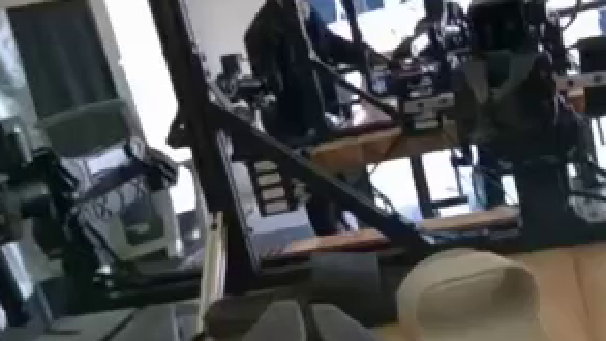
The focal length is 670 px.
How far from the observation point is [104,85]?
132.25 inches

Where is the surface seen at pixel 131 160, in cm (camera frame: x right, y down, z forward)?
(-27.3, -1.5, 105.8)

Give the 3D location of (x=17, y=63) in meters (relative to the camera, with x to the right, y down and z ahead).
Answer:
(-1.451, -0.544, 3.377)

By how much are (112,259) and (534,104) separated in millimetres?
622

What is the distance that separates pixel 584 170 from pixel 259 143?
35.6cm

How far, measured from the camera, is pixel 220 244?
2.635 ft

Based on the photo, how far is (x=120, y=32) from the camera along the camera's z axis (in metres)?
3.556

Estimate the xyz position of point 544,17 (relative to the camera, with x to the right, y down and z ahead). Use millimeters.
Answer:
(197, -124, 578)

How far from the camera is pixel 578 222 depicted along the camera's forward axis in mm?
721

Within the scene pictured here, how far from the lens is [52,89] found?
336.9 centimetres

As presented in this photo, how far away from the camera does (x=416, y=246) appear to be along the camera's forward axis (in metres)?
0.776

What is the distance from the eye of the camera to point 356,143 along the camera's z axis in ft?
5.512

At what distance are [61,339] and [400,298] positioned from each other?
3069 millimetres

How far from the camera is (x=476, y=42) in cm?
58.2

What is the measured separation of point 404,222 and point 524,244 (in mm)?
130

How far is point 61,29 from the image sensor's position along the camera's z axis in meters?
3.347
